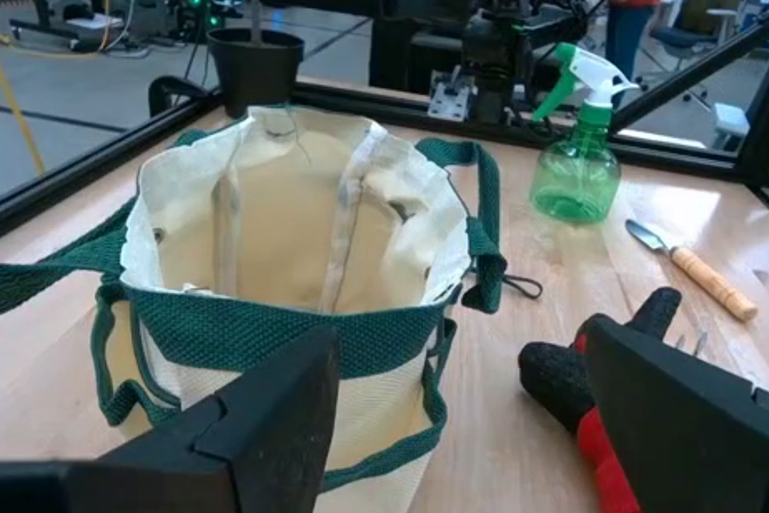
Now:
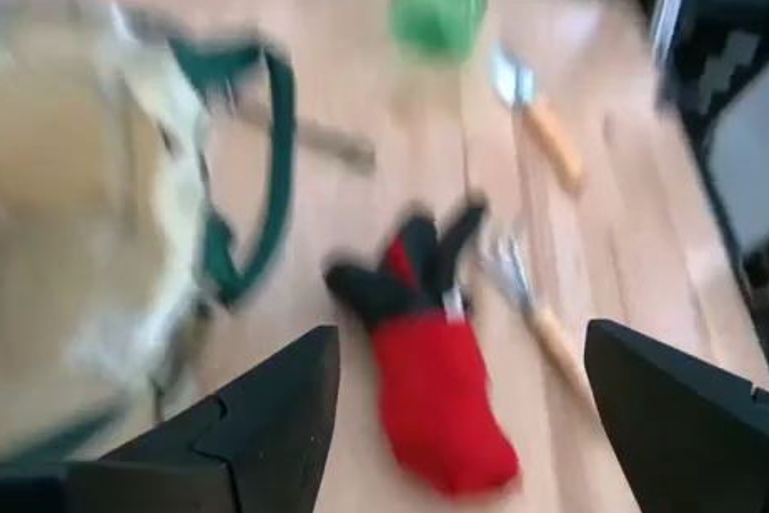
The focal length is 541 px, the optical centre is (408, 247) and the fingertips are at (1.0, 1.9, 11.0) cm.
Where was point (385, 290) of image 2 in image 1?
[580, 370]
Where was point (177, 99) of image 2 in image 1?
[416, 173]
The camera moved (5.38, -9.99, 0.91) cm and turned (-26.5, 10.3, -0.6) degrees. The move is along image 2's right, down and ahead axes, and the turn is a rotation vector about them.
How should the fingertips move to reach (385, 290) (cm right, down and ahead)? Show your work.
Same point in image 1: (580, 370)
Lens distortion: small
With the camera's turn undone = (580, 370) rotated by (26.5, -10.3, 0.6) degrees = (477, 116)
Parallax in y = 116 - 290 = -174 px
Pixels from centre = 116 - 247 = -131 px
Depth = (focal length · move down - pixels from centre · move ahead) / parallax = (541 · (-9.99) - (-131) · 0.91) / (-174) = (-5404.59 - (-119.21)) / (-174) = -5285.38 / (-174) = 30.4 cm
Right of the camera = (x - centre x) · depth / focal length = (385 - 408) · 30.4 / 541 = -1.3 cm
Down from the camera = (y - centre y) · depth / focal length = (290 - 247) · 30.4 / 541 = 2.4 cm
Offset = (right, down, depth) - fingertips = (-1.3, 2.4, 30.4) - (1.0, 1.9, 11.0) = (-2.3, 0.5, 19.4) cm
Between the fingers? no
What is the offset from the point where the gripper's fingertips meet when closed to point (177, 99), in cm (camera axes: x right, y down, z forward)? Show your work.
Same point in image 1: (416, 173)
Lens distortion: small
With the camera's turn undone = (416, 173) rotated by (26.5, -10.3, 0.6) degrees = (310, -127)
Parallax in y = -127 - 99 = -226 px
Pixels from centre = -127 - 247 = -374 px
Depth = (focal length · move down - pixels from centre · move ahead) / parallax = (541 · (-9.99) - (-374) · 0.91) / (-226) = (-5404.59 - (-340.34)) / (-226) = -5064.25 / (-226) = 22.4 cm
Right of the camera ≈ -9.7 cm
Down from the camera ≈ -6.2 cm
Offset = (right, down, depth) - fingertips = (-9.7, -6.2, 22.4) - (1.0, 1.9, 11.0) = (-10.7, -8.1, 11.4) cm
Between the fingers? no
